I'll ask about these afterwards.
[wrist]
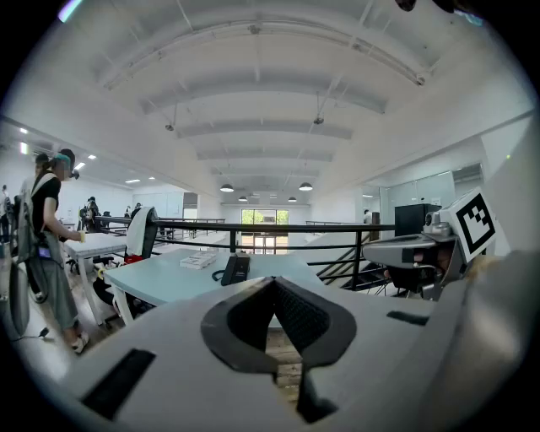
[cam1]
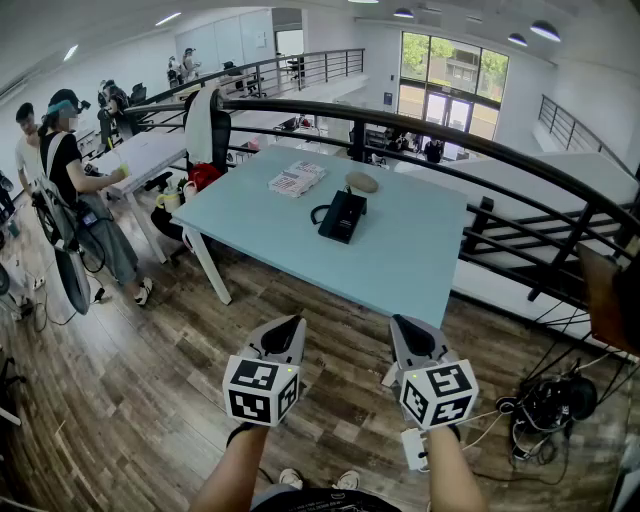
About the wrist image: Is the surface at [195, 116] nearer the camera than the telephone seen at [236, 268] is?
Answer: no
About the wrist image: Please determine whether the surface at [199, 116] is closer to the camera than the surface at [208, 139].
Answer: yes
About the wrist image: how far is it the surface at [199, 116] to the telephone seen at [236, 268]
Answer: 3.97 m
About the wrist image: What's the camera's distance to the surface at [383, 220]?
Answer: 3.76 m
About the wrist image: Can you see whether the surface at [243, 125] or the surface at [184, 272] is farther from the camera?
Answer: the surface at [243, 125]
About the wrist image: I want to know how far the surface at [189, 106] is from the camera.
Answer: 2.25 m
